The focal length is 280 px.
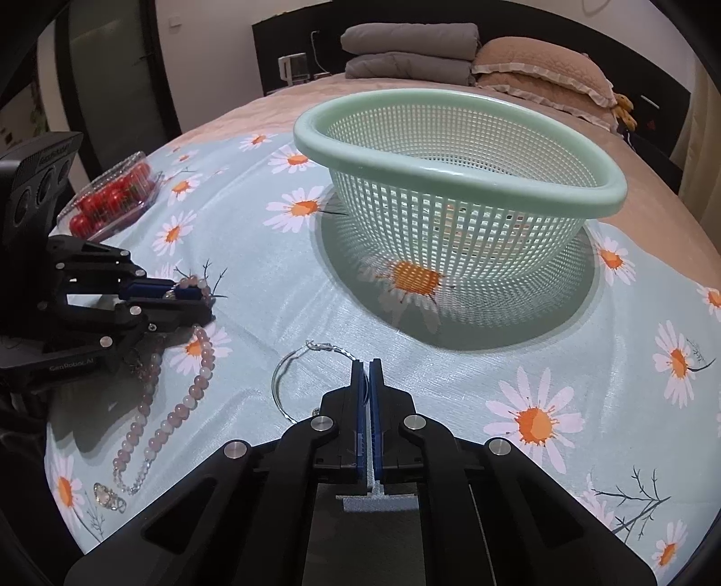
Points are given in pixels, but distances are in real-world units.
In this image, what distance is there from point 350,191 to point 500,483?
0.13 metres

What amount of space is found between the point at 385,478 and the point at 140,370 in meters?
0.14

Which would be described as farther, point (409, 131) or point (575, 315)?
point (409, 131)

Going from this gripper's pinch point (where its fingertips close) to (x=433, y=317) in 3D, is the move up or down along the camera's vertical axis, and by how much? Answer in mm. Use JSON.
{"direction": "up", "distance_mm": 28}

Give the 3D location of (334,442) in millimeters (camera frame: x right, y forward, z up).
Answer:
(-7, 73, -41)

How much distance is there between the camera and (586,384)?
3.98 inches

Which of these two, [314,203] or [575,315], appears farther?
[314,203]

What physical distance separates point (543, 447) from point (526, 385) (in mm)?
32

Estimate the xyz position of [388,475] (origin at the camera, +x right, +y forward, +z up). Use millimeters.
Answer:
(8, 64, -47)

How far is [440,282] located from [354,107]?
15.4cm

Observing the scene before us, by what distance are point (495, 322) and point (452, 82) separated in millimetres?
1246

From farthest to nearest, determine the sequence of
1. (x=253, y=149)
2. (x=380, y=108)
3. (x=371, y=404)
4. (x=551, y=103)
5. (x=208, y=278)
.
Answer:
(x=551, y=103)
(x=253, y=149)
(x=380, y=108)
(x=208, y=278)
(x=371, y=404)

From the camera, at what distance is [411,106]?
0.660 ft

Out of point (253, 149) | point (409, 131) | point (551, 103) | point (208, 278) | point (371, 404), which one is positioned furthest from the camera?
point (551, 103)

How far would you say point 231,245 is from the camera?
18.3 centimetres

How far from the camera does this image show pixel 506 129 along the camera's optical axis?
18.8cm

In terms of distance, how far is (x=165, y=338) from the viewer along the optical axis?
13.5cm

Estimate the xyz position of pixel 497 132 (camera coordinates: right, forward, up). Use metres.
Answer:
(0.126, 0.196, 0.152)

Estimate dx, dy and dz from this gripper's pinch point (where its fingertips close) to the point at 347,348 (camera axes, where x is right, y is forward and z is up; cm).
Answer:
(-0.7, 0.1, 1.4)

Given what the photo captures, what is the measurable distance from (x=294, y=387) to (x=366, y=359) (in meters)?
0.04

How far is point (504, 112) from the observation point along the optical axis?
0.18 meters

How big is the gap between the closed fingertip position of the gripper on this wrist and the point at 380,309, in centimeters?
3.6

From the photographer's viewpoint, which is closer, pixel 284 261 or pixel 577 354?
pixel 577 354

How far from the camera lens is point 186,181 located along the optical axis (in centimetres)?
28.2

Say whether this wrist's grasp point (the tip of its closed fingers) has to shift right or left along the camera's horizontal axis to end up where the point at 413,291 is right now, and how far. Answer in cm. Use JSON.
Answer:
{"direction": "right", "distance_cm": 2.8}

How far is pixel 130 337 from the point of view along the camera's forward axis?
0.344 feet

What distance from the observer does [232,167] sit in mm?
276
